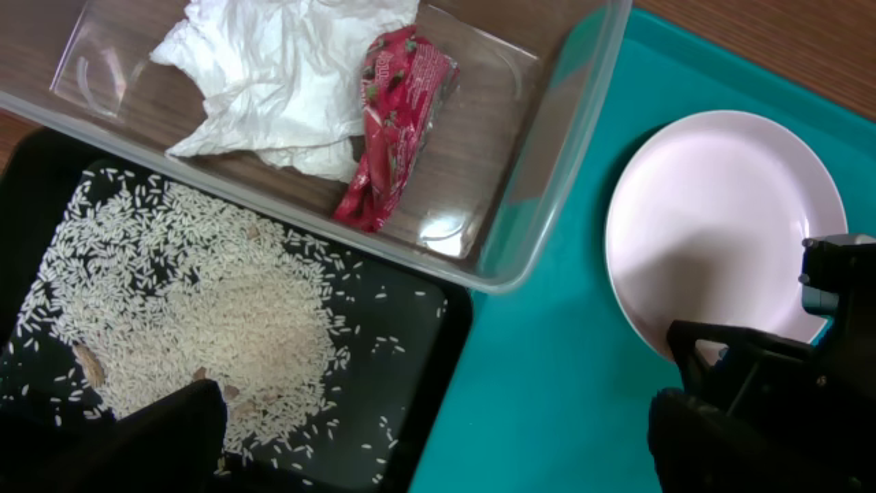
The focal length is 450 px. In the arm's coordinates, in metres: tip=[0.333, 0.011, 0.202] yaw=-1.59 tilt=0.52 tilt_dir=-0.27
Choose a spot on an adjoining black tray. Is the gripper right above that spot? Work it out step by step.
Adjoining black tray: at (393, 384)
Going straight down, the gripper lands at: (396, 310)
Offset right in the picture ≈ -0.001 m
Offset up in the picture ≈ -0.049 m
Picture right, in the arm's axes = (cos(yaw), sin(yaw)) = (cos(-1.59), sin(-1.59)) = (-0.019, -1.000)
Picture up, in the arm's axes = (-sin(yaw), cos(yaw)) = (1.000, -0.019)
Move = offset right × picture right + offset up × picture up = -0.001 × (-0.019, -1.000) + (-0.049) × (1.000, -0.019) = (-0.049, 0.002) m
Goal = tip + move = (0.333, 0.011) + (-0.049, 0.002) = (0.284, 0.013) m
Distance to move = √((-0.049)² + 0.002²) = 0.049 m
Lined up (within 0.02 m)? 0.049 ≥ 0.02, so no
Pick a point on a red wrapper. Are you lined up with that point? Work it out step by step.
Red wrapper: at (408, 74)
Going straight down, the gripper lands at: (396, 310)
Offset right in the picture ≈ 0.003 m
Offset up in the picture ≈ 0.142 m
Picture right, in the arm's axes = (cos(yaw), sin(yaw)) = (cos(-1.59), sin(-1.59)) = (-0.019, -1.000)
Picture up, in the arm's axes = (-sin(yaw), cos(yaw)) = (1.000, -0.019)
Move = offset right × picture right + offset up × picture up = 0.003 × (-0.019, -1.000) + 0.142 × (1.000, -0.019) = (0.142, -0.006) m
Goal = tip + move = (0.333, 0.011) + (0.142, -0.006) = (0.475, 0.005) m
Distance to move = √(0.142² + (-0.006)²) = 0.142 m
Lined up (within 0.02 m)? 0.142 ≥ 0.02, so no
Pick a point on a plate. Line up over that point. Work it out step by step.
Plate: at (726, 192)
Going straight down, the gripper lands at: (396, 310)
Offset right in the picture ≈ 0.242 m
Offset up in the picture ≈ 0.086 m
Picture right, in the arm's axes = (cos(yaw), sin(yaw)) = (cos(-1.59), sin(-1.59)) = (-0.019, -1.000)
Picture up, in the arm's axes = (-sin(yaw), cos(yaw)) = (1.000, -0.019)
Move = offset right × picture right + offset up × picture up = 0.242 × (-0.019, -1.000) + 0.086 × (1.000, -0.019) = (0.081, -0.244) m
Goal = tip + move = (0.333, 0.011) + (0.081, -0.244) = (0.414, -0.233) m
Distance to move = √(0.081² + (-0.244)²) = 0.257 m
Lined up before the move (within 0.02 m)? 0.257 ≥ 0.02, so no
